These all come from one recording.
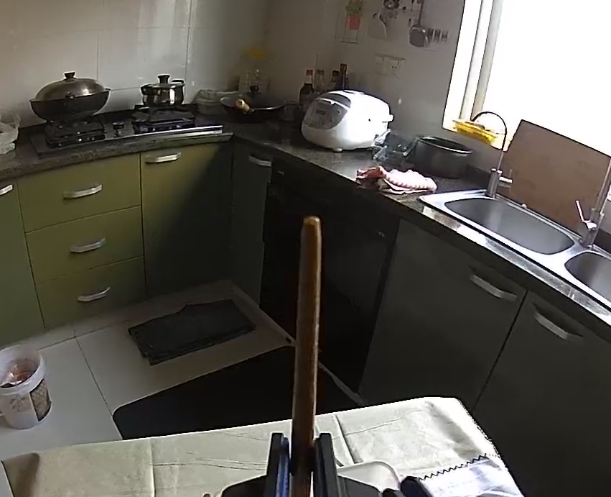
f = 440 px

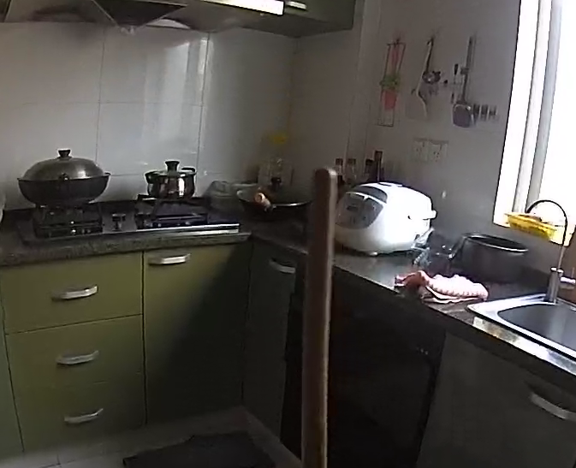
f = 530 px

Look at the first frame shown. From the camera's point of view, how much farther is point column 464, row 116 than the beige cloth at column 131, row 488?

121.9 centimetres.

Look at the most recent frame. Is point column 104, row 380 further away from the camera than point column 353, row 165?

Nope.

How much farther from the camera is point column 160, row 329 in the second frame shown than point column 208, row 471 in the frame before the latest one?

127.8 centimetres.

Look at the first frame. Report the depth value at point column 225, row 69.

217.2 centimetres.

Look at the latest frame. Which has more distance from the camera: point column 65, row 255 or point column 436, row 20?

Point column 436, row 20.

